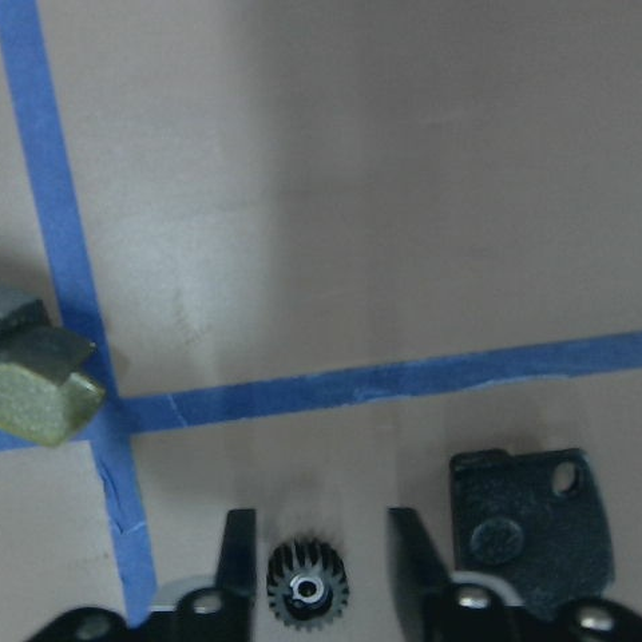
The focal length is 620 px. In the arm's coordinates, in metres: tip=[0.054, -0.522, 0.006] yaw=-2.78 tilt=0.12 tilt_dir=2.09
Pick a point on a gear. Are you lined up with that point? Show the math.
Gear: pixel (305, 578)
Where the gripper would land: (317, 526)
Offset right in the picture ≈ -0.004 m
Offset up in the picture ≈ -0.011 m
Picture right, in the arm's axes = (cos(yaw), sin(yaw)) = (cos(-2.78), sin(-2.78)) = (-0.935, -0.354)
Picture up, in the arm's axes = (-sin(yaw), cos(yaw)) = (0.354, -0.935)
Move = offset right × picture right + offset up × picture up = -0.004 × (-0.935, -0.354) + (-0.011) × (0.354, -0.935) = (0.000, 0.012) m
New position = tip + move = (0.054, -0.522) + (0.000, 0.012) = (0.054, -0.510) m
Length of the move = √(0.000² + 0.012²) = 0.012 m
Lined up (within 0.02 m)? 0.012 < 0.02, so yes
